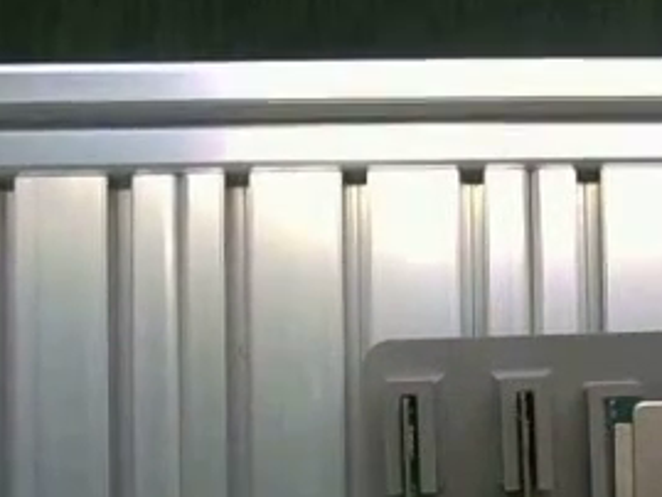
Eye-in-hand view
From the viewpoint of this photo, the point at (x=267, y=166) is 348 millimeters away.
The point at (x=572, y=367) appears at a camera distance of 311 millimeters.
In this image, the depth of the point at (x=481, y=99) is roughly 340 millimeters.
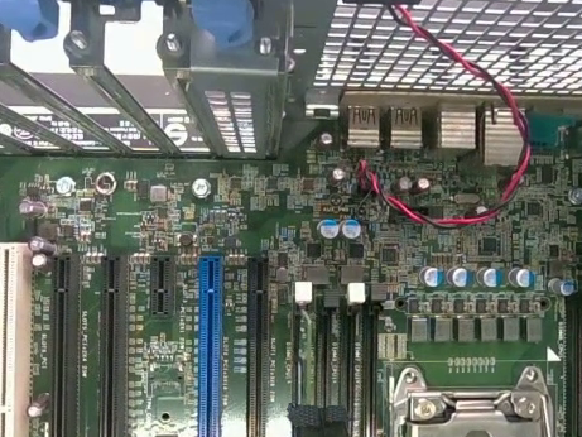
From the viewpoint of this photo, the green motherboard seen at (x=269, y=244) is 220 millimeters away.
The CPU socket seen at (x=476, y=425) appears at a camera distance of 212 millimeters.
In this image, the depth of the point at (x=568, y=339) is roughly 223 millimeters.
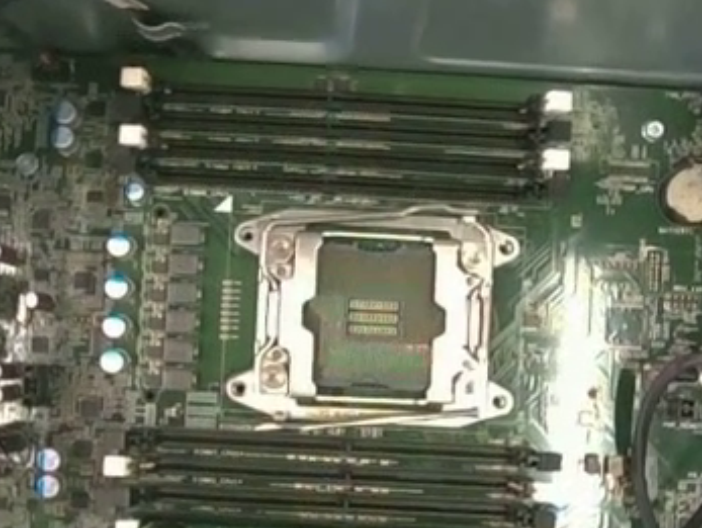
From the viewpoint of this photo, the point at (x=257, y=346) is 285 millimeters away.
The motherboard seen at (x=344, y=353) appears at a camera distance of 286 millimeters.
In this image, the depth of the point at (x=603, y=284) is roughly 295 millimeters.
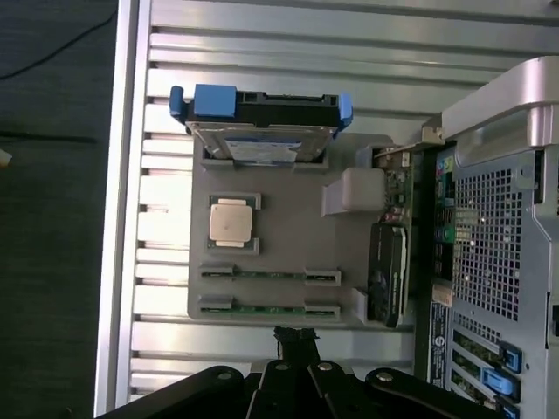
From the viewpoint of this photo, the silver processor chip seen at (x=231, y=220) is 356 millimeters away.
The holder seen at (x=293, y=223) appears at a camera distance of 370 millimeters.
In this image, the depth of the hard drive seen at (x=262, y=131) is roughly 235 millimeters.
